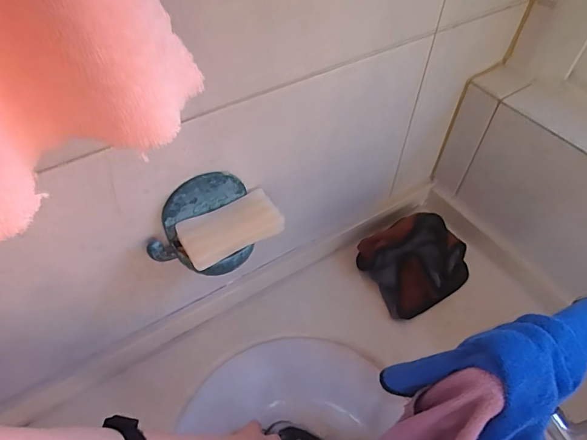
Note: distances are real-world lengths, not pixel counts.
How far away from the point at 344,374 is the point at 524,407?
1.144 ft

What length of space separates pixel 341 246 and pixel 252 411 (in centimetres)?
27.5

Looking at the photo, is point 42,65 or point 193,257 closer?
point 42,65

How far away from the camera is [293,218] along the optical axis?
55.2 centimetres

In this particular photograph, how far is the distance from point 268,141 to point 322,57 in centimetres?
9.4

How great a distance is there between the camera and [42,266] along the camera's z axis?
35.7 centimetres

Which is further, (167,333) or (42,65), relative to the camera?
(167,333)

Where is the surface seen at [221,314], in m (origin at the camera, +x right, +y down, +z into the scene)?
(-0.101, 0.132, 0.560)

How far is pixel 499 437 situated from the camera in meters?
0.258

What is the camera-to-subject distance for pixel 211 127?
13.83 inches

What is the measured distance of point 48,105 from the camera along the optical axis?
17.9 cm

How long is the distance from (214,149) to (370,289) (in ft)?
1.126

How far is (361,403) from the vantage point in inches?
22.32

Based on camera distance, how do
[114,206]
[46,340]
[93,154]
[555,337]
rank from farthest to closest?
[46,340] > [114,206] > [93,154] > [555,337]

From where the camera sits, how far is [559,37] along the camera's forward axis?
48.1 centimetres

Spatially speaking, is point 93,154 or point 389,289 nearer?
point 93,154

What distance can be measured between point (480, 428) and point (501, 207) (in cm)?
40.4

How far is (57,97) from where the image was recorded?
17.6 centimetres

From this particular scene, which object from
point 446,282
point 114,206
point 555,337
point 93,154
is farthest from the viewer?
point 446,282

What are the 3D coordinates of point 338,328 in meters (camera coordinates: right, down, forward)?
(0.062, 0.150, 0.555)

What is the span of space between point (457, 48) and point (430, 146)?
15.9 centimetres

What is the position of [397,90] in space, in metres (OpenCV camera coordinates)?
(0.119, -0.149, 0.459)

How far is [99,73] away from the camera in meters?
0.167
